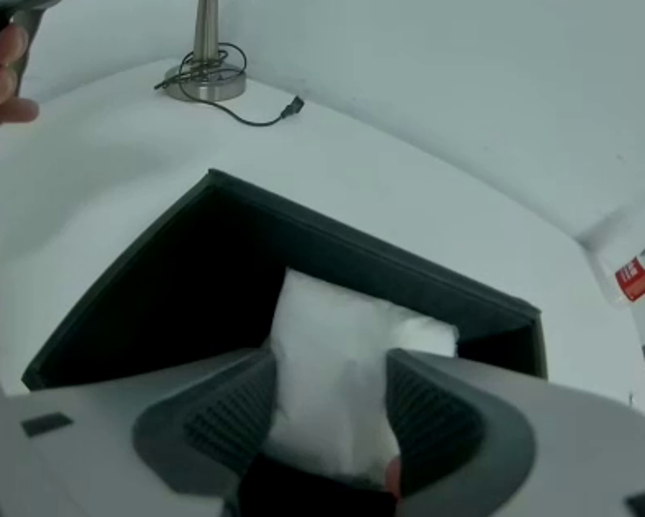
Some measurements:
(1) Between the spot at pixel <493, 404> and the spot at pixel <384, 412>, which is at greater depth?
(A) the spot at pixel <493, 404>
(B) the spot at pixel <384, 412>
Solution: B
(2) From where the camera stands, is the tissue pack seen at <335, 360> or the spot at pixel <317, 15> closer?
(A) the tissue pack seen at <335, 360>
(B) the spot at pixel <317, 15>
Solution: A
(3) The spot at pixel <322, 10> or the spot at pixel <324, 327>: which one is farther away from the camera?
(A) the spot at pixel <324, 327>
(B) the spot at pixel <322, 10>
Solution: B
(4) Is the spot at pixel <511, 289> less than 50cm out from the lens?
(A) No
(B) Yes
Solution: B
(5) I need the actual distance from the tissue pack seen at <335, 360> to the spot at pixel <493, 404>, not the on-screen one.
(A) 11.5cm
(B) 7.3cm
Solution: B
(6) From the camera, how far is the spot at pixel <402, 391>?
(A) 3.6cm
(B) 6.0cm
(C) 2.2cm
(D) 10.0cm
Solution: D
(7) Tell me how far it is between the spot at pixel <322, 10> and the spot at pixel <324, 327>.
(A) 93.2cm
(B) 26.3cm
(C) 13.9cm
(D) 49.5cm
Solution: D
